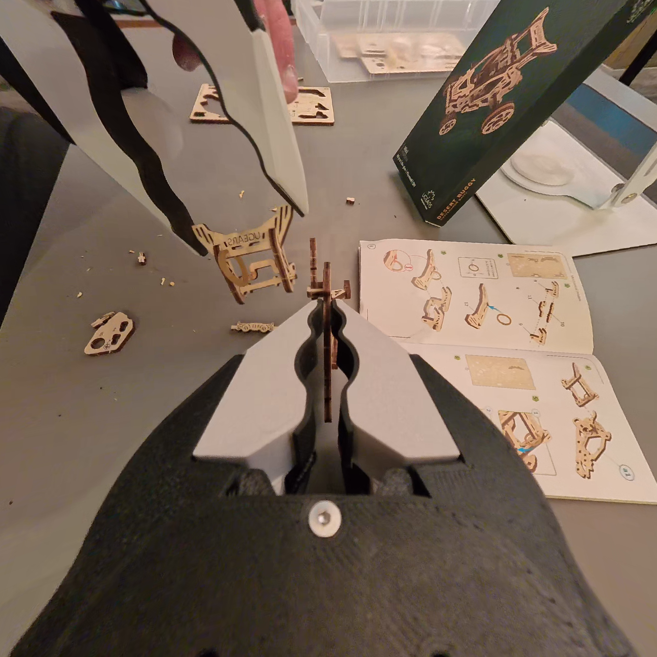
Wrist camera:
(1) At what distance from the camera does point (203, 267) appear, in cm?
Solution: Its depth is about 21.7 cm.
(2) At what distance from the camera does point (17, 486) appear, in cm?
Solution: Its depth is about 14.1 cm.
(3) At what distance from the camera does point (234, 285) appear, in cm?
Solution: Its depth is about 15.4 cm.
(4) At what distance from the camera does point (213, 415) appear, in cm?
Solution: Its depth is about 7.3 cm.
